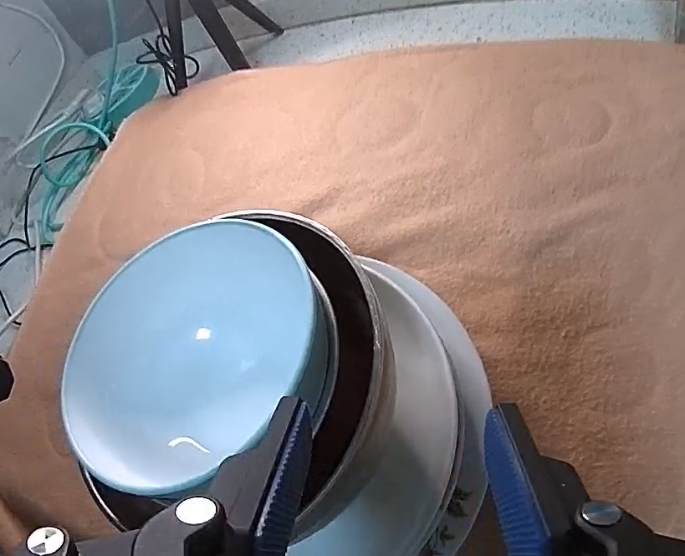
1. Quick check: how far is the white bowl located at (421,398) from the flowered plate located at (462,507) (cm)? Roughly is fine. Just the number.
5
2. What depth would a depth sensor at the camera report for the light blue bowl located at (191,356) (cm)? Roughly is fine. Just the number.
19
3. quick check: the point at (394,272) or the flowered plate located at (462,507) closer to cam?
flowered plate located at (462,507)
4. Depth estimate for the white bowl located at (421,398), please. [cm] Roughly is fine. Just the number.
21
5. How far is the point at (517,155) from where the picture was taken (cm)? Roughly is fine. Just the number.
31
